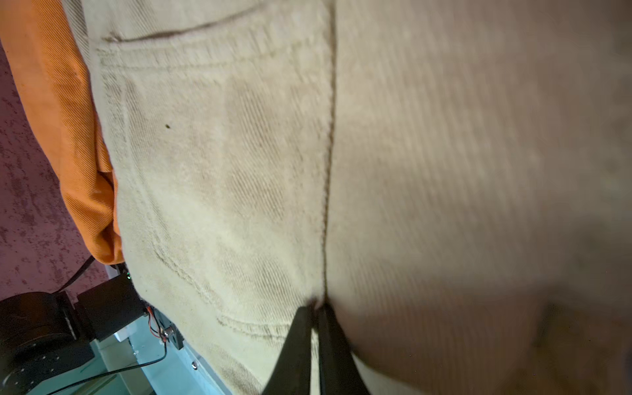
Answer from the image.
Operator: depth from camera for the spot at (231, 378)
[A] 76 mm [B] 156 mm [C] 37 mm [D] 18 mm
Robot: B
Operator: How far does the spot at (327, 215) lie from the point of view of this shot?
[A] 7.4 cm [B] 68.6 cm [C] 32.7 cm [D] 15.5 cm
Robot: A
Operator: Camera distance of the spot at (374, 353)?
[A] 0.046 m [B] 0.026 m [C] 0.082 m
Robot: C
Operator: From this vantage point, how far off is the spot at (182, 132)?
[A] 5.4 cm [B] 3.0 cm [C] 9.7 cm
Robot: C
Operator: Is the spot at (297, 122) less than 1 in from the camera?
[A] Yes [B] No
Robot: B
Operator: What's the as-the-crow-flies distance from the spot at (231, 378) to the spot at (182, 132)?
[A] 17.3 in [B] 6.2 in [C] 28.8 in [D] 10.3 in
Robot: B
